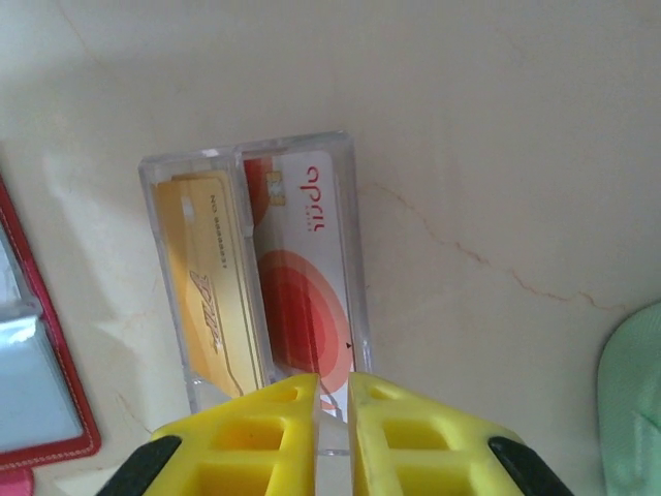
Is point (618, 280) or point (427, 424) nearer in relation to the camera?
point (427, 424)

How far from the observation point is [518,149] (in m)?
0.17

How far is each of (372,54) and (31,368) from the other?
0.659 ft

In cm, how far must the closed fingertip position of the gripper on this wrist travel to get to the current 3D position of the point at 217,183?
7.2

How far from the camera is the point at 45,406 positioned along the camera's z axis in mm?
185

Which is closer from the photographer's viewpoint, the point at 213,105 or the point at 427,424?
the point at 427,424

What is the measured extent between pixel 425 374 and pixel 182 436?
0.494 feet

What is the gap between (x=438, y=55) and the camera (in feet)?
0.53

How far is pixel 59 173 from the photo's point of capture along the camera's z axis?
0.17 m

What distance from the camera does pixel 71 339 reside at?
188 mm

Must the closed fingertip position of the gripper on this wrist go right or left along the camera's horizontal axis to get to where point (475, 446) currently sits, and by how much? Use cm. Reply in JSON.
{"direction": "right", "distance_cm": 2.1}

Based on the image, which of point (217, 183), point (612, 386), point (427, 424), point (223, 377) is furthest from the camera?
point (612, 386)

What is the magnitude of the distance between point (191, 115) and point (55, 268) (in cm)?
9.3

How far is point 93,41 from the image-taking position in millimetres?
159

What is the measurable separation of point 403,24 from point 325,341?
0.410 ft

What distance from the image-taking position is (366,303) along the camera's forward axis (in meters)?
0.18

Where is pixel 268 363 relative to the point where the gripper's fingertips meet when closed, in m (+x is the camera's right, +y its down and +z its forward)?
(-0.022, 0.005, 0.043)

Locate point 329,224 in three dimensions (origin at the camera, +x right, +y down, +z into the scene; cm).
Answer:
(0.0, -0.7, 11.9)

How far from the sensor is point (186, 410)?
0.646 feet

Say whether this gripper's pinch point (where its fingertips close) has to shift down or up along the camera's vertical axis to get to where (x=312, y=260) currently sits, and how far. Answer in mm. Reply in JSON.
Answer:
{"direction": "up", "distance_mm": 30}

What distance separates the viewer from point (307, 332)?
0.450 feet

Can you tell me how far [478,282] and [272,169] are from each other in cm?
10.9

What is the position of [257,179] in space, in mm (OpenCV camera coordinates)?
(-24, -23, 135)

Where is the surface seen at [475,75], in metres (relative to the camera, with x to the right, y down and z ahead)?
(0.060, -0.070, 0.163)

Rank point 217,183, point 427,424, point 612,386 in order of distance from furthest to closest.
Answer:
point 612,386
point 217,183
point 427,424

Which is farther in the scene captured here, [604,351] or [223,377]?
[604,351]
